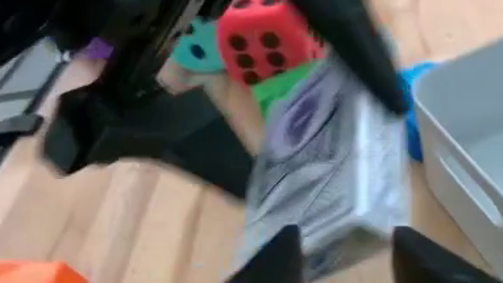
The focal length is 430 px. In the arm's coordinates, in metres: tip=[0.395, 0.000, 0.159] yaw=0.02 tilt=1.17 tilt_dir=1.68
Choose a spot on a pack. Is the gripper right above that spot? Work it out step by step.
Pack: pixel (327, 180)
Going straight down, the gripper lands at: (355, 253)
Gap right in the picture ~ -0.006 m
Gap up in the picture ~ 0.023 m
Picture right, in the arm's axes = (cos(yaw), sin(yaw)) = (cos(0.02), sin(0.02)) = (1.000, 0.020)
Picture up, in the arm's axes = (-sin(yaw), cos(yaw)) = (-0.020, 1.000)
Move = gap right * picture right + gap up * picture up = -0.006 * (1.000, 0.020) + 0.023 * (-0.020, 1.000) = (-0.006, 0.023) m
Target = tip + move = (0.395, 0.000) + (-0.006, 0.023) = (0.389, 0.023) m
Distance to move = sqrt((-0.006)**2 + 0.023**2) = 0.024 m
Lined up (within 0.02 m)? 0.024 >= 0.02, so no
